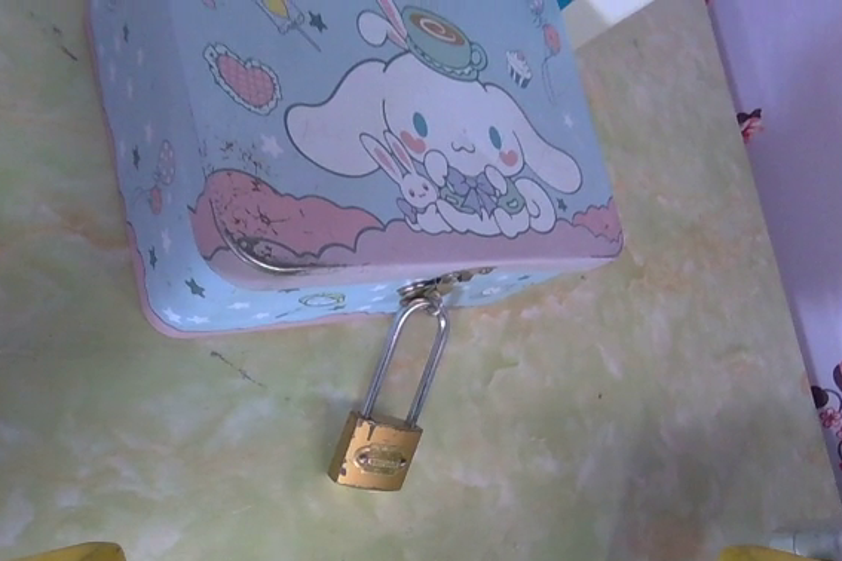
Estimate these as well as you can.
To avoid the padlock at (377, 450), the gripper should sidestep right.
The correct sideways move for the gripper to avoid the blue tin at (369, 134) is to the right.
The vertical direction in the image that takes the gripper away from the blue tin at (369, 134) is down.
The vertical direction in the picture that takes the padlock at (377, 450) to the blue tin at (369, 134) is up.
